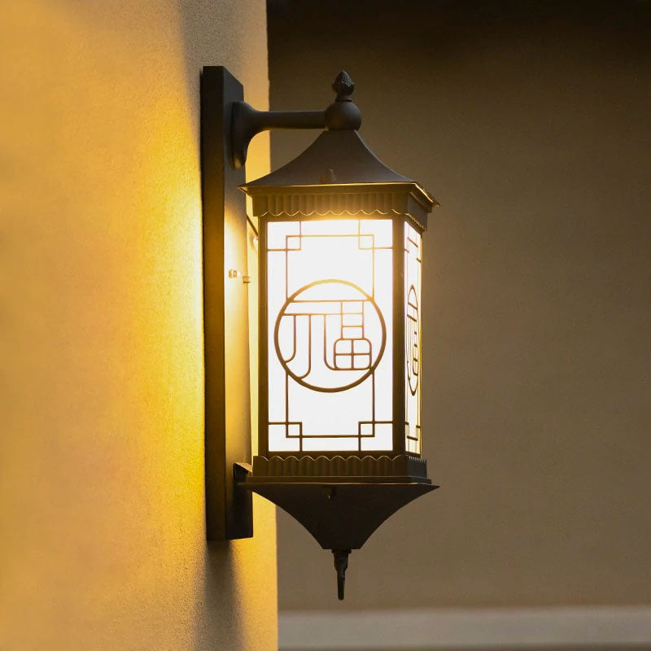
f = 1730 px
Is the lantern body at column 340, row 314 at less than 7.8 feet from the camera?
yes

Estimate how far from the lens the illuminated panel at column 329, row 334 is. (in feet) Round it. Just the number.
5

Quick one: depth of the spot at column 122, row 181 (feet)? Round it. Just the number.
5

what is distance of the spot at column 365, row 461 to the camera
(in feet) Round it. Just the number.
5

From the camera, how far is the wall lamp at column 311, row 323 (feet)? Round it. Just the number.
5

How far does the camera sit from the rectangular backplate at column 224, row 310 (feet)? Round it. Just the number.
6

Estimate how far from the lens the bronze metal frame at column 290, row 197 is. (in feet) Round it. Just the number.
5

